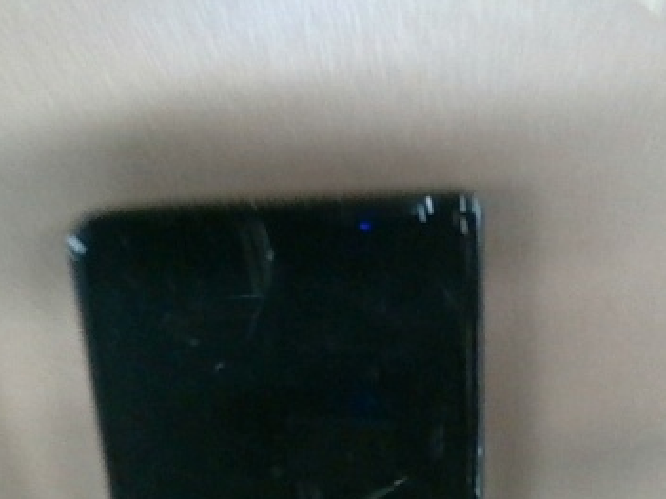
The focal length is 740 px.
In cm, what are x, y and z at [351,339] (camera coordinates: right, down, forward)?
(0.3, 1.6, 12.7)

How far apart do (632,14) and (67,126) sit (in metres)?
0.10

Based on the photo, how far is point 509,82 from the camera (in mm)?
130

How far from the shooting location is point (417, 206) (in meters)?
0.12

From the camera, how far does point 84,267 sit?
126 millimetres

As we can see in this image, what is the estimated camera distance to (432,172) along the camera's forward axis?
0.439 feet

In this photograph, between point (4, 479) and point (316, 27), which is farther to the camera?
point (4, 479)

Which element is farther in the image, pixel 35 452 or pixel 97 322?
pixel 35 452

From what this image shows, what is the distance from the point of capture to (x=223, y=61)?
5.20 inches

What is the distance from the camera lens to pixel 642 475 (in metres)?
0.14

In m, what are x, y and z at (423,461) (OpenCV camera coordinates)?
(0.017, 0.039, 0.131)

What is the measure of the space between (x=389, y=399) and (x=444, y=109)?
5.2 centimetres

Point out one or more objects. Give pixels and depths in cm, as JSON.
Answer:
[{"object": "black phone", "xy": [282, 463], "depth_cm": 13.1}]

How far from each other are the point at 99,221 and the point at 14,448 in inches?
2.27

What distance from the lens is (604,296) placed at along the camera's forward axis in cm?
13.7

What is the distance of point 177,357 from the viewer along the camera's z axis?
0.13 m

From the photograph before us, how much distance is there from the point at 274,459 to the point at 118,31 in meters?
0.08
